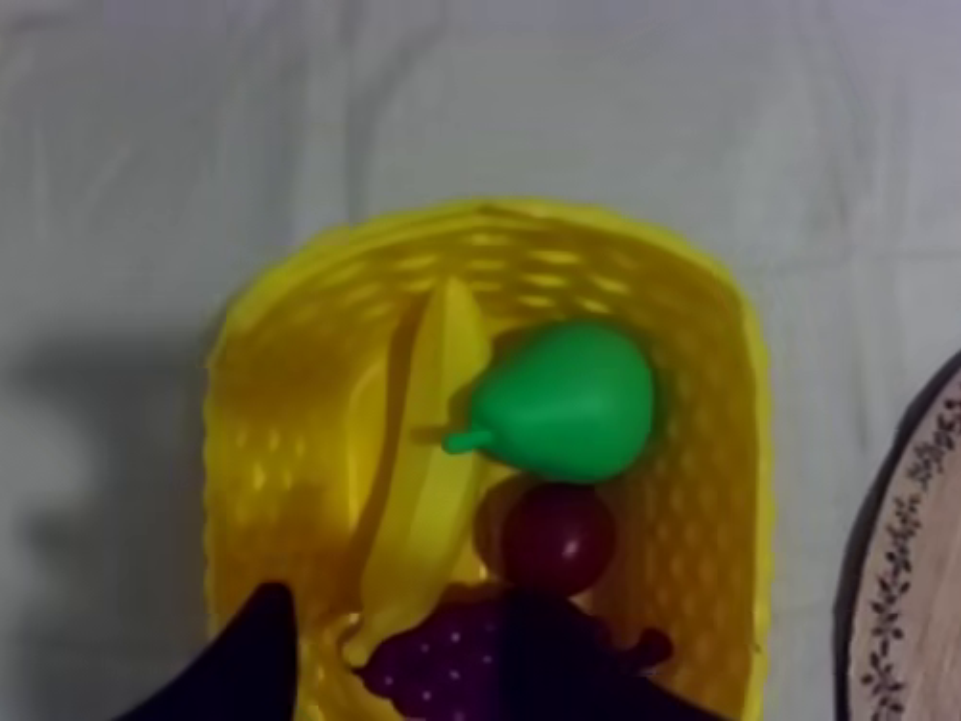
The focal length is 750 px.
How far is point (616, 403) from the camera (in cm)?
26.8
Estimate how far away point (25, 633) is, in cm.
35.3
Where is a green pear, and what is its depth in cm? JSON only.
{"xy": [570, 399], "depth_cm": 27.0}
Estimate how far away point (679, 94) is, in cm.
33.1
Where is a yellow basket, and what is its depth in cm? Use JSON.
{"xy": [703, 384], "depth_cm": 25.5}
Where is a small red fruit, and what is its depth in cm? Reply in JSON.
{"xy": [559, 539], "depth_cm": 28.2}
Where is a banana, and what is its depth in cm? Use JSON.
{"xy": [426, 451], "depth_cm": 30.0}
